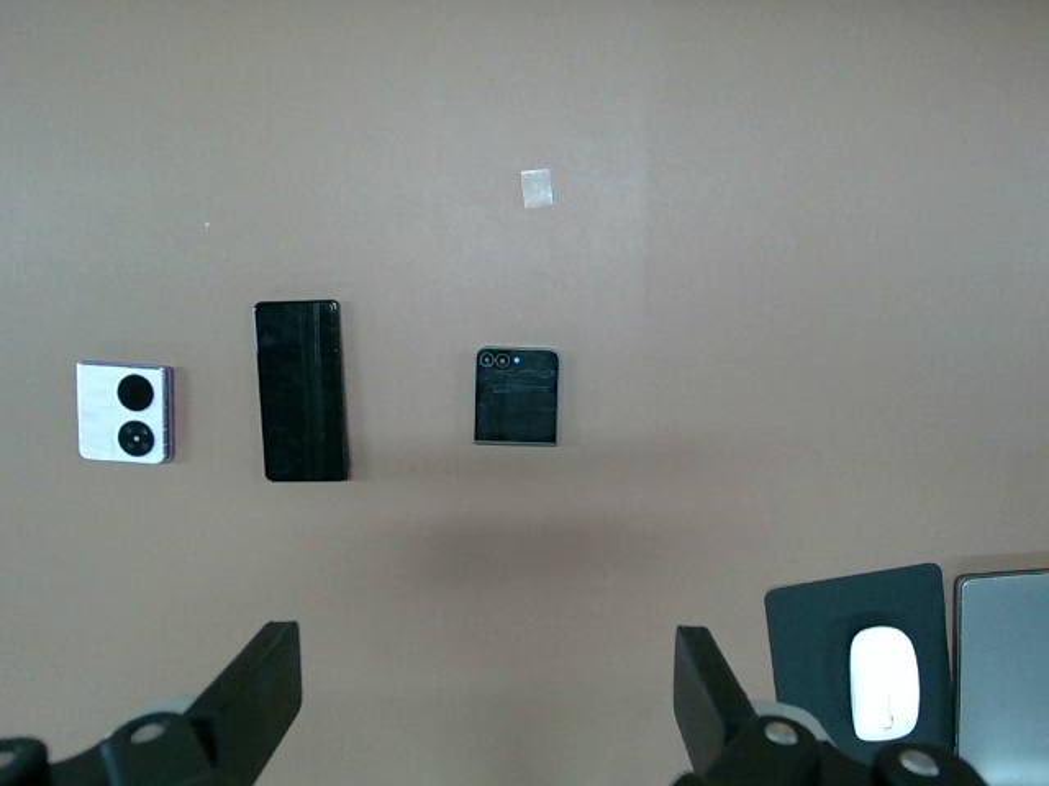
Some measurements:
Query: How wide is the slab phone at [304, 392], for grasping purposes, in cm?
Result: 7.4 cm
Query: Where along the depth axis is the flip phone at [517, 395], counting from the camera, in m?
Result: 0.551 m
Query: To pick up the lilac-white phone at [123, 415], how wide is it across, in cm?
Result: 8.0 cm
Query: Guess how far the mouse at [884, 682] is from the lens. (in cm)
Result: 56.8 cm
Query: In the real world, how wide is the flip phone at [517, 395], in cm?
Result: 7.1 cm
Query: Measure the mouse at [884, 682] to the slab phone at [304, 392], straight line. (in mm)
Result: 577 mm
